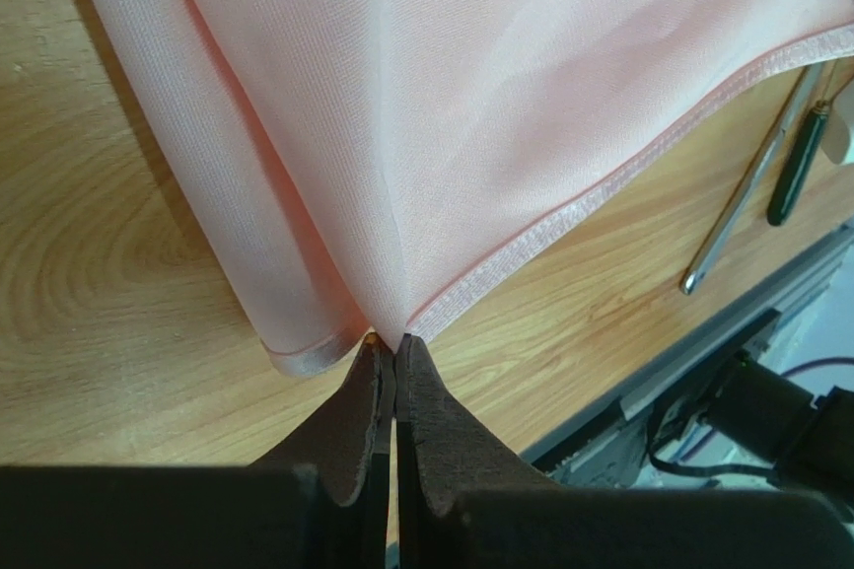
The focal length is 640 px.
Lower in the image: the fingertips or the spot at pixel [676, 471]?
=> The spot at pixel [676, 471].
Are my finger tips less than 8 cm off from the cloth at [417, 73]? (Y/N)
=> Y.
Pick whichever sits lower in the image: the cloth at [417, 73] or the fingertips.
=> The fingertips.
